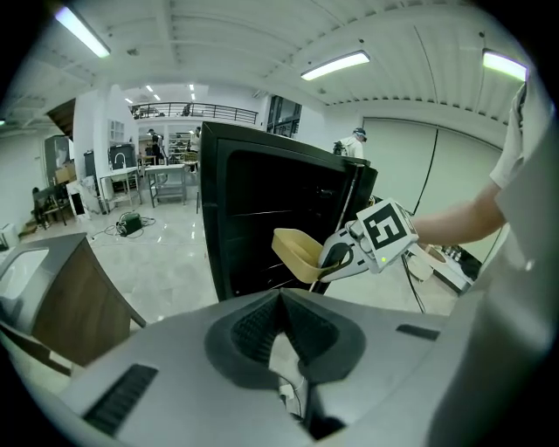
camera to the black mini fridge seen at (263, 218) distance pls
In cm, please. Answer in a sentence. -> The camera is 38cm from the black mini fridge seen at (263, 218).
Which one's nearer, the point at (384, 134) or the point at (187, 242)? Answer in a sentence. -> That would be the point at (187, 242).
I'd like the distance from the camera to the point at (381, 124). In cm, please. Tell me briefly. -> 217cm.
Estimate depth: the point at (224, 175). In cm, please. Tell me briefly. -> 17cm.
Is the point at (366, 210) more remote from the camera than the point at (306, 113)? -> No.
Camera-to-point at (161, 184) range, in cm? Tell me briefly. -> Roughly 220cm.
